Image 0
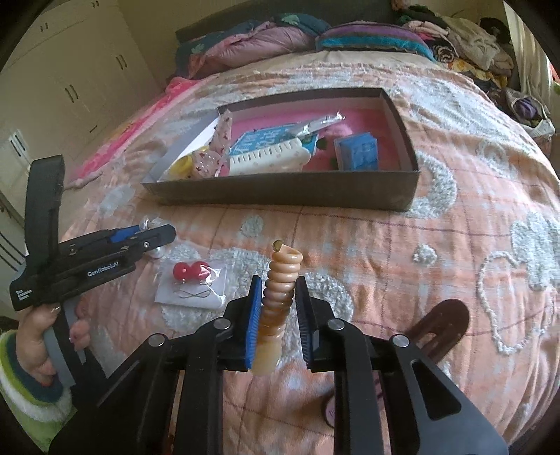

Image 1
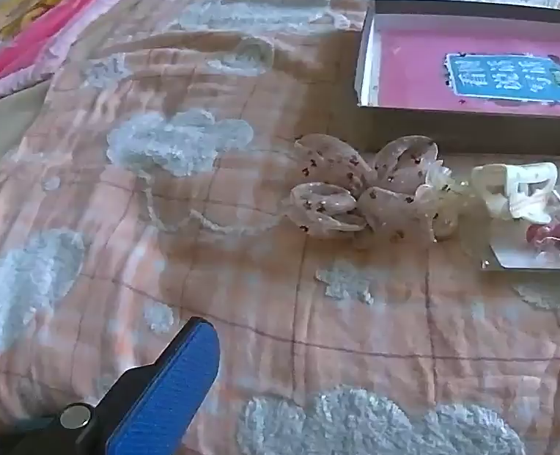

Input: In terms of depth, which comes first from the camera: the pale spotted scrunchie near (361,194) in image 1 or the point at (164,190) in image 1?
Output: Checking the pale spotted scrunchie near (361,194) in image 1 against the point at (164,190) in image 1, the one with less depth is the pale spotted scrunchie near (361,194) in image 1.
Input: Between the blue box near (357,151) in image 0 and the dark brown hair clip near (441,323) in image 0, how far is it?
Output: The direct distance between the dark brown hair clip near (441,323) in image 0 and the blue box near (357,151) in image 0 works out to 5 inches.
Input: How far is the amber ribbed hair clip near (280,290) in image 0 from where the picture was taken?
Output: Measured from the camera, the amber ribbed hair clip near (280,290) in image 0 is 4 inches away.
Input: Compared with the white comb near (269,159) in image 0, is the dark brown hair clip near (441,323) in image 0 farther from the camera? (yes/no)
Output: No
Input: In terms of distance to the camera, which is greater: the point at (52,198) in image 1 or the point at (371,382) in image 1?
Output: Of the point at (52,198) in image 1 and the point at (371,382) in image 1, the one farther from the camera is the point at (52,198) in image 1.
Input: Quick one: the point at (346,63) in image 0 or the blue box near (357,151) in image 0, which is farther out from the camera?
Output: Out of the blue box near (357,151) in image 0 and the point at (346,63) in image 0, the one further from the camera is the point at (346,63) in image 0.
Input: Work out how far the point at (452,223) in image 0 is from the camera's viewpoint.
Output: In camera coordinates, the point at (452,223) in image 0 has a depth of 5 inches.
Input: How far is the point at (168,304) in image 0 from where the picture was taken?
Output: In camera coordinates, the point at (168,304) in image 0 has a depth of 7 inches.
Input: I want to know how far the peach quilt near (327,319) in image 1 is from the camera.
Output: Looking through the camera, the peach quilt near (327,319) in image 1 is about 10 inches away.
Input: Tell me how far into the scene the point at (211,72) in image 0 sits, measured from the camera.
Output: The distance from the camera to the point at (211,72) in image 0 is 41 inches.
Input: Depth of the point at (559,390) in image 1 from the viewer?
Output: The depth of the point at (559,390) in image 1 is 8 inches.
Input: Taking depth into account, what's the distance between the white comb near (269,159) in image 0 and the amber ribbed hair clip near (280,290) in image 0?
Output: The actual distance between the white comb near (269,159) in image 0 and the amber ribbed hair clip near (280,290) in image 0 is close to 5 inches.
